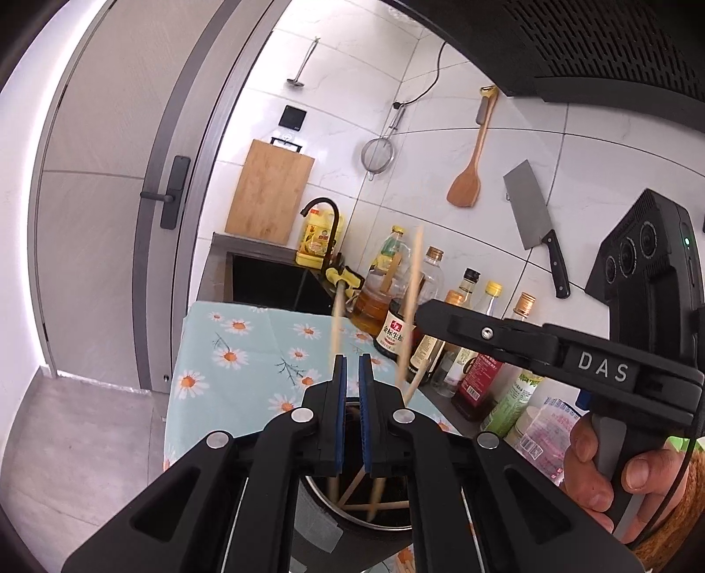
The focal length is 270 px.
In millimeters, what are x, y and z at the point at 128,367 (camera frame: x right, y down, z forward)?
(-1132, 362, 975)

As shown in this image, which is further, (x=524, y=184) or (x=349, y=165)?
(x=349, y=165)

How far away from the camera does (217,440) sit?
0.06 meters

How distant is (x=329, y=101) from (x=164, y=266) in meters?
0.93

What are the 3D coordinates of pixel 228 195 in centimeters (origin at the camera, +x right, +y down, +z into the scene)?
(-46.8, -37.2, 89.3)

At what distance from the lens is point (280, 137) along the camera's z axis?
0.87 m

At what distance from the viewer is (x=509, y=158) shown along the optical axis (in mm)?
492

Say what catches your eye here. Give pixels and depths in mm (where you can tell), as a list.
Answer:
- cutting board (269, 194): 931 mm
- black utensil holder (317, 531)

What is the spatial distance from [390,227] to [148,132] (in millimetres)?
985

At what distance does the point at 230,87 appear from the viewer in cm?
70.3

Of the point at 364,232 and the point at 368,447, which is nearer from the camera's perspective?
the point at 368,447

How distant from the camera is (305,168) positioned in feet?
3.11

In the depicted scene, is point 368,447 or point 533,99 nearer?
point 368,447

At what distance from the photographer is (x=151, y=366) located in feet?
3.39

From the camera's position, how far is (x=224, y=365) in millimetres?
384

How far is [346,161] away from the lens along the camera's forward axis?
1013 mm

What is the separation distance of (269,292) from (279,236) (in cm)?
22.0

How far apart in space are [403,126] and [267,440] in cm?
107.4
